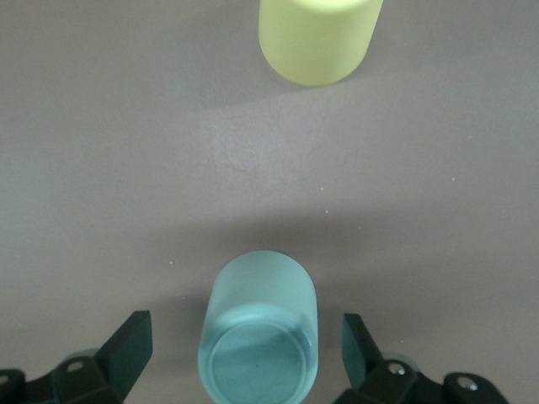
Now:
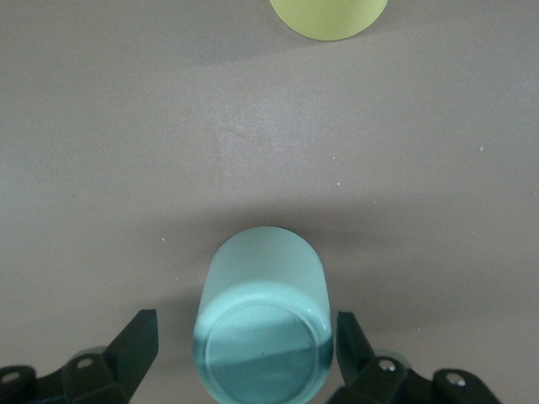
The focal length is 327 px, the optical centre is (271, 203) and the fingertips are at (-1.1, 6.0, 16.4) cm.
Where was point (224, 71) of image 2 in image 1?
[224, 115]
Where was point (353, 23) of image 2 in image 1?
[336, 71]
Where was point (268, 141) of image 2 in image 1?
[263, 175]
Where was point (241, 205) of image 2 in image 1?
[240, 231]
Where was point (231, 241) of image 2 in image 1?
[233, 264]
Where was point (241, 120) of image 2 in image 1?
[239, 157]
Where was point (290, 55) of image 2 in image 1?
[282, 99]
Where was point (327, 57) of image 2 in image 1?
[314, 100]
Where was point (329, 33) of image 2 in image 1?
[316, 79]
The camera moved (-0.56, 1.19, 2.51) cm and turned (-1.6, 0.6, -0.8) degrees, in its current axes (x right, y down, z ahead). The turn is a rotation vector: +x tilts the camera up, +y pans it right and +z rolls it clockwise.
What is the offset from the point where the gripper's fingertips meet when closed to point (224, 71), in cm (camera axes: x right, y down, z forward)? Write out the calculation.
In image 1: (224, 115)
Lens distortion: small
Corrected for the turn = (224, 115) rotated by (1.6, -0.6, 0.8) degrees = (221, 104)
Parallax in y = 104 - 71 = 33 px
Pixels from centre = 104 - 203 = -99 px
Depth = (focal length × move down - pixels from centre × move ahead) / parallax = (327 × 1.19 - (-99) × 2.51) / 33 = (389.13 - (-248.49)) / 33 = 637.62 / 33 = 19.3 cm
Right of the camera = (x - centre x) × depth / focal length = (224 - 271) × 19.3 / 327 = -2.8 cm
Down from the camera = (y - centre y) × depth / focal length = (71 - 203) × 19.3 / 327 = -7.8 cm
From the fingertips = (right, down, depth) - fingertips = (-2.8, -7.8, 19.3) - (-1.1, 6.0, 16.4) = (-1.7, -13.8, 2.9) cm
Between the fingers? no
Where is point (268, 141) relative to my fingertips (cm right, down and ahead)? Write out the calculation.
In image 1: (263, 175)
Lens distortion: small
Corrected for the turn = (263, 175) rotated by (1.6, -0.6, 0.8) degrees = (260, 166)
Parallax in y = 166 - 141 = 25 px
Pixels from centre = 166 - 203 = -37 px
Depth = (focal length × move down - pixels from centre × move ahead) / parallax = (327 × 1.19 - (-37) × 2.51) / 25 = (389.13 - (-92.87)) / 25 = 482 / 25 = 19.3 cm
Right of the camera = (x - centre x) × depth / focal length = (268 - 271) × 19.3 / 327 = -0.2 cm
Down from the camera = (y - centre y) × depth / focal length = (141 - 203) × 19.3 / 327 = -3.7 cm
From the fingertips = (right, down, depth) - fingertips = (-0.2, -3.7, 19.3) - (-1.1, 6.0, 16.4) = (0.9, -9.7, 2.9) cm
Between the fingers? no
